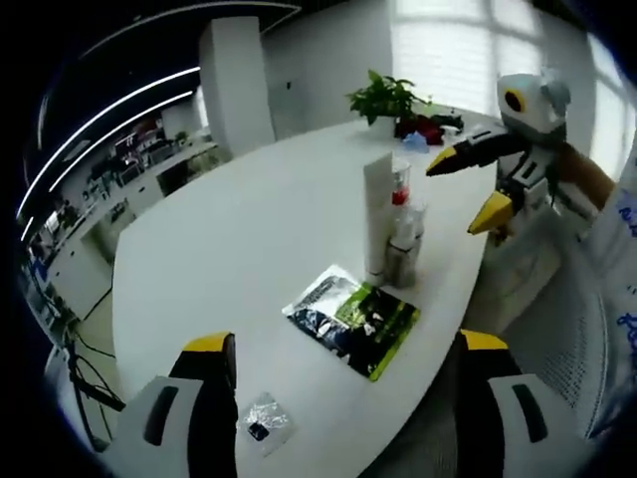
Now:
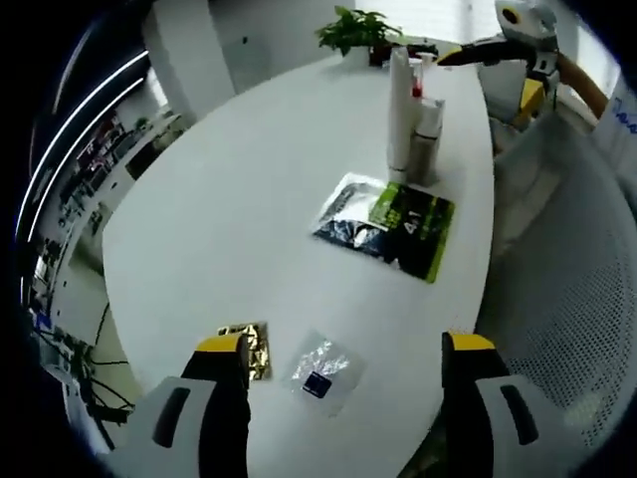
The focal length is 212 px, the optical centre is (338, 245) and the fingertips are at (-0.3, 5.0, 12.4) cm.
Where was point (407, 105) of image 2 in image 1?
[382, 216]
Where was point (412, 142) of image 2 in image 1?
[387, 250]
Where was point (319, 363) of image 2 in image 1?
[265, 416]
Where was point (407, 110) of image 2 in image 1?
[382, 221]
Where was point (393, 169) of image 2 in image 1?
[369, 272]
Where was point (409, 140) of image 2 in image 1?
[384, 248]
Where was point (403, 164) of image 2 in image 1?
[378, 269]
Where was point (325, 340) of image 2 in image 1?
[274, 401]
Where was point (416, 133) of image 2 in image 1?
[390, 244]
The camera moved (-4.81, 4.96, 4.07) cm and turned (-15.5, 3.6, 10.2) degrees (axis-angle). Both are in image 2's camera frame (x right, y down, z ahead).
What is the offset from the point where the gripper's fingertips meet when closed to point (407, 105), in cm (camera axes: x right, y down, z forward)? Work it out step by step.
Same point in image 1: (382, 216)
Lens distortion: too large to triangulate
Depth ≈ 17.3 cm
Right of the camera ≈ 7.0 cm
Down from the camera ≈ -14.4 cm
From the fingertips = (right, down, depth) - fingertips = (7.0, -14.4, 17.3) - (-0.3, 5.0, 12.4) = (7.3, -19.4, 4.9) cm
Would closing now pinch that exact spot? no
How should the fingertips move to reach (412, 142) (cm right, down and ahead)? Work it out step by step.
Same point in image 1: (387, 250)
Lens distortion: too large to triangulate
Depth ≈ 21.8 cm
Right of the camera ≈ 8.7 cm
Down from the camera ≈ -12.1 cm
From the fingertips = (right, down, depth) - fingertips = (8.7, -12.1, 21.8) - (-0.3, 5.0, 12.4) = (9.0, -17.1, 9.4) cm
Would closing now pinch that exact spot? no
